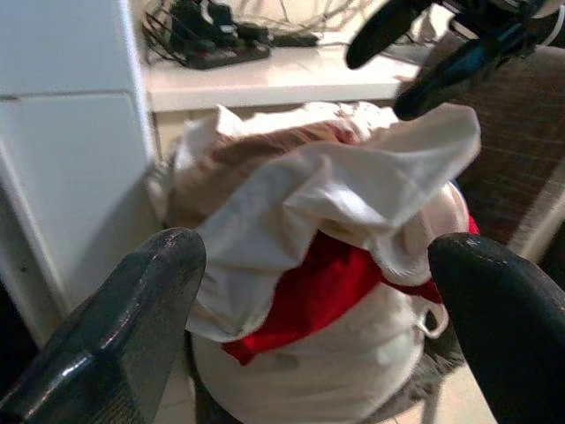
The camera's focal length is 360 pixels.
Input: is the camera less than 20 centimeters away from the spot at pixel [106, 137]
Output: nope
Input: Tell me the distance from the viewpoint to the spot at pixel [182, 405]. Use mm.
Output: 580 millimeters, roughly.
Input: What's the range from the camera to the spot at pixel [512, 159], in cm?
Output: It's roughly 46.1 centimeters from the lens.
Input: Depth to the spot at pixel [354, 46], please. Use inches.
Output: Roughly 9.7 inches.
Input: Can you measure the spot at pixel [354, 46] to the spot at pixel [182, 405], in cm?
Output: Approximately 58.1 centimeters.
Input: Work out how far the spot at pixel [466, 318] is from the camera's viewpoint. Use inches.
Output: That's 3.3 inches.
